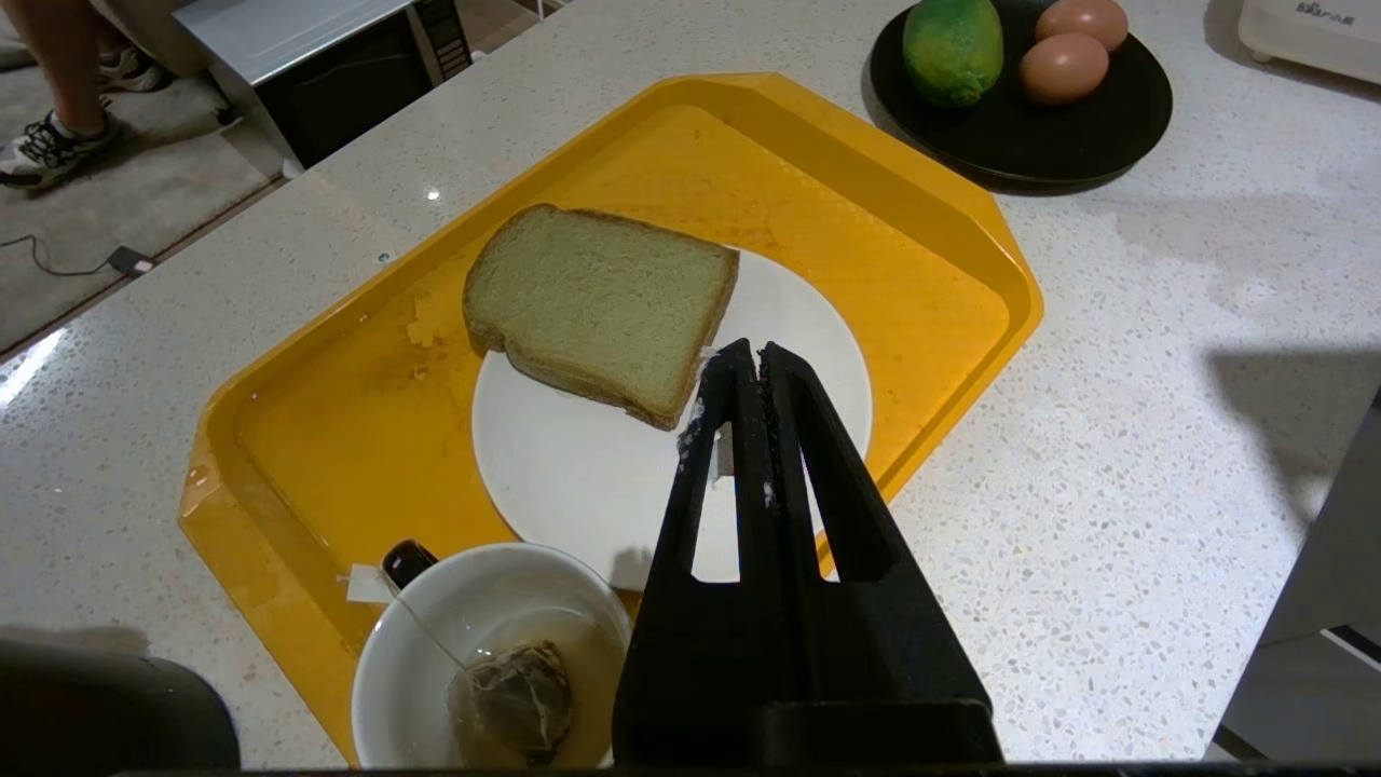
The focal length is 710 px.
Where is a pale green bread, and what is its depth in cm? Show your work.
Position in the image: (597, 289)
Opposite edges: (481, 253), (708, 343)
Apparent span = sqrt((708 - 481)**2 + (343 - 253)**2) = 244 px
Physical span ~ 13.2 cm
Depth = focal length * physical span / apparent span = 710 * 13.2 / 244 = 38.4 cm
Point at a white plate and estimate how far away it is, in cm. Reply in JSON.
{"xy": [577, 462], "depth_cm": 35.4}
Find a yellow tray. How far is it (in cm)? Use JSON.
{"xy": [332, 473], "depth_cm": 36.5}
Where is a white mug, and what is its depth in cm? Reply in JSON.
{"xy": [510, 578], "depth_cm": 25.9}
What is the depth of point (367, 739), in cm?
21.7
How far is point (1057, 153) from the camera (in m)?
0.460
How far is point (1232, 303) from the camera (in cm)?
41.3
